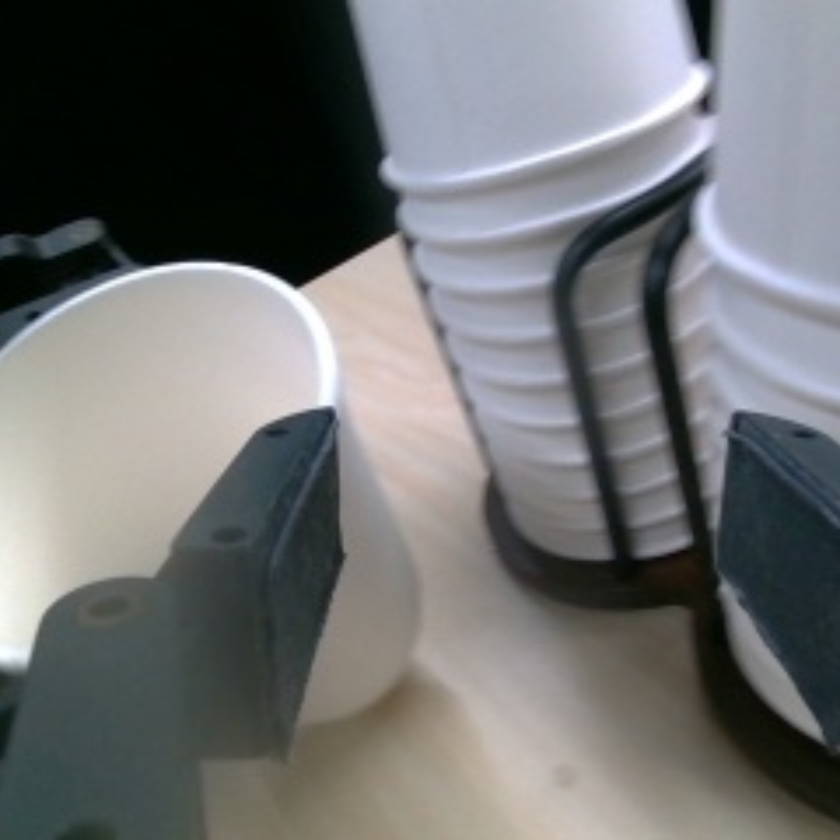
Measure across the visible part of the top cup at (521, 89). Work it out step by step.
True size ≈ 7.4 cm
Endpoints: (369, 89), (677, 89)
Size in pixels = 677 - 369 = 308 px
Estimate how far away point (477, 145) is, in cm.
17.2
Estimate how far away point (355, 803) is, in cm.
21.7
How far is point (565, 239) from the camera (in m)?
0.18
